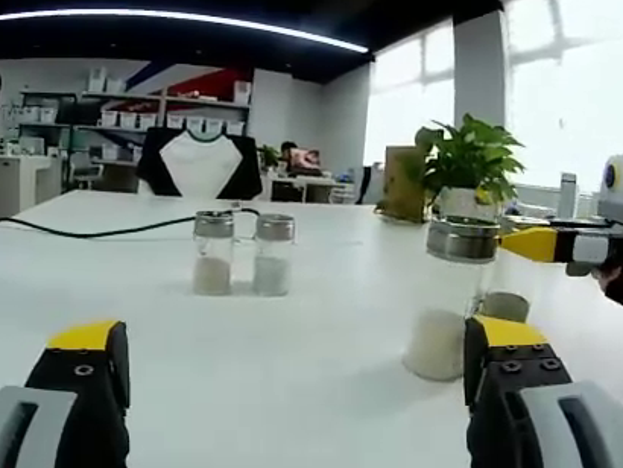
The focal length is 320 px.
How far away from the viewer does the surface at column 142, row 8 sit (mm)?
2643 millimeters.
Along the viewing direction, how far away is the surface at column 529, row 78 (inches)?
75.4 inches.
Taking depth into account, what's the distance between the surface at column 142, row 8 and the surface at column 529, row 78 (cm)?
409.6 centimeters.
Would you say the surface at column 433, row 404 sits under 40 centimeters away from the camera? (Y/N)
Y.
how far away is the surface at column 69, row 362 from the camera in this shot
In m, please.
0.070 meters.
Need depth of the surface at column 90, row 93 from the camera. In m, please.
3.701 meters.
